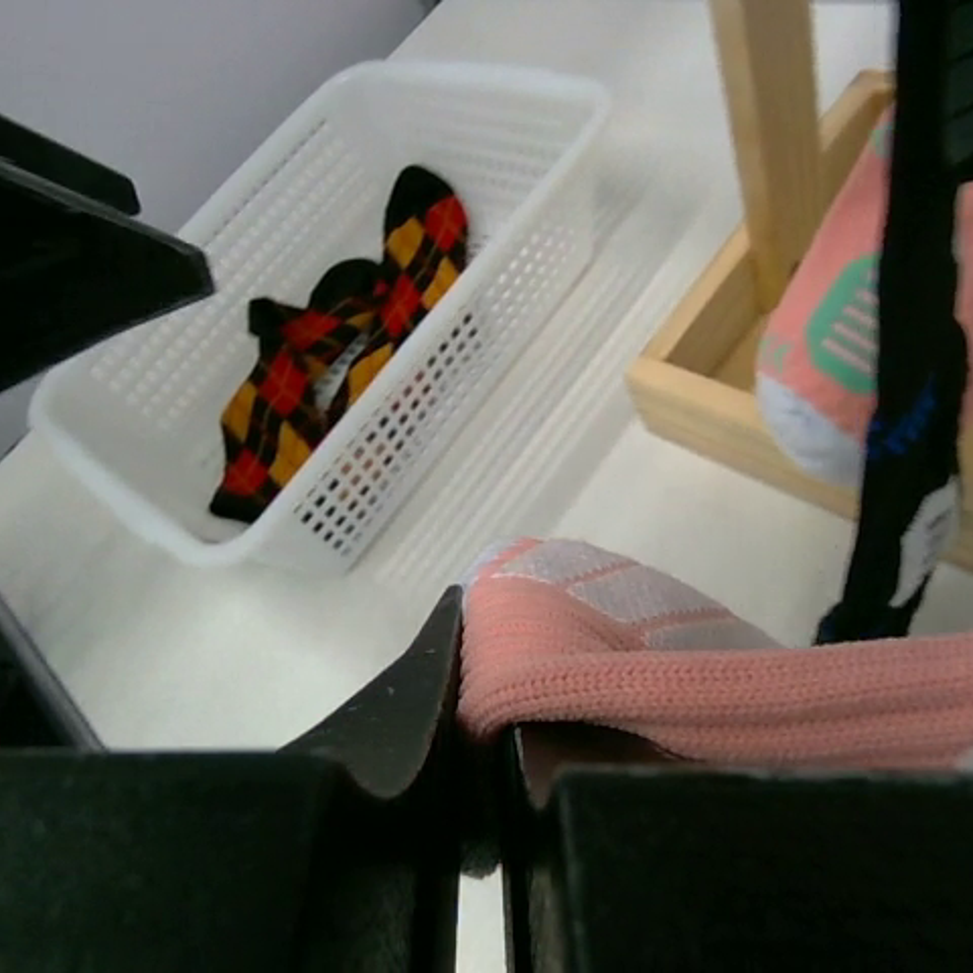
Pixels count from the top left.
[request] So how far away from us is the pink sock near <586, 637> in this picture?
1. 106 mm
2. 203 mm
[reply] 1. 106 mm
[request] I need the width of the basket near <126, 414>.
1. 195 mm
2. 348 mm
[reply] 2. 348 mm
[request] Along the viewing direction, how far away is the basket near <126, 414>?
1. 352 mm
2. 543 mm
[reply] 2. 543 mm
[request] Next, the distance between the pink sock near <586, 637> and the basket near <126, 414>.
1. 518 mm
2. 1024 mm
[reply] 1. 518 mm
